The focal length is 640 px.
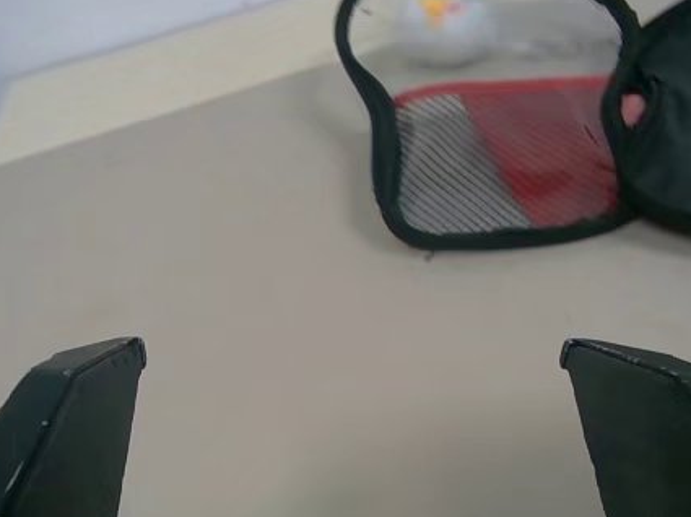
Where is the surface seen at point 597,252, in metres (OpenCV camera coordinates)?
(0.100, -0.002, 0.262)

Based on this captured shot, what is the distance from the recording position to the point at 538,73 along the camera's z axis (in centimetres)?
37.3

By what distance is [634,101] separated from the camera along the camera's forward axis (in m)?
0.318

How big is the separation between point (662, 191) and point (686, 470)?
21.8cm

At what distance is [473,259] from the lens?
27.3 centimetres

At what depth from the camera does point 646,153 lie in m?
0.284

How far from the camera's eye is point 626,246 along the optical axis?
26.2 centimetres

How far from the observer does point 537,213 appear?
0.286 metres

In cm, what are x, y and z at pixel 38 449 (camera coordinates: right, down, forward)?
(-3.1, 1.9, 6.1)

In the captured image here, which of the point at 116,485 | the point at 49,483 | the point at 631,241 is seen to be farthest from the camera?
the point at 631,241

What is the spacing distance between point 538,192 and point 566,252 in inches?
1.60

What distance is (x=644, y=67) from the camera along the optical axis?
342mm

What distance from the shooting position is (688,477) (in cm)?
7.3

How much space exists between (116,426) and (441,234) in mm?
211

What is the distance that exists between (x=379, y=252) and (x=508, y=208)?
6.0 cm

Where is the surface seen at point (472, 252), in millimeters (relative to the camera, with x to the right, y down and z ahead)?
(54, -2, 277)

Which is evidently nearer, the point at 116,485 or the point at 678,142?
the point at 116,485

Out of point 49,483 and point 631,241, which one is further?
point 631,241

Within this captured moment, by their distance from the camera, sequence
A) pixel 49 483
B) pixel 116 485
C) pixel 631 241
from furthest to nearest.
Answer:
pixel 631 241
pixel 116 485
pixel 49 483

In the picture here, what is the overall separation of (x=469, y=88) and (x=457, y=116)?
0.072 feet

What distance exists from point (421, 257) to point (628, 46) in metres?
0.172

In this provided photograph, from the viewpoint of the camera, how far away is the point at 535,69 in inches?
14.88
